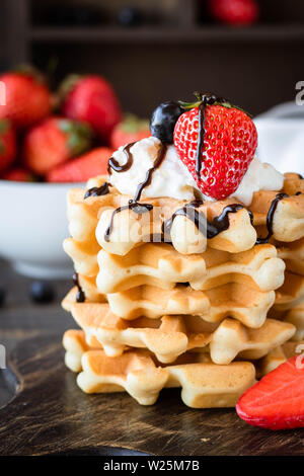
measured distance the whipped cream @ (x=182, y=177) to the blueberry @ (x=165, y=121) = 1.0 in
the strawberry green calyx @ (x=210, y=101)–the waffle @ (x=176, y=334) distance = 3.7 in
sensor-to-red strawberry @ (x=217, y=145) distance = 16.3 in
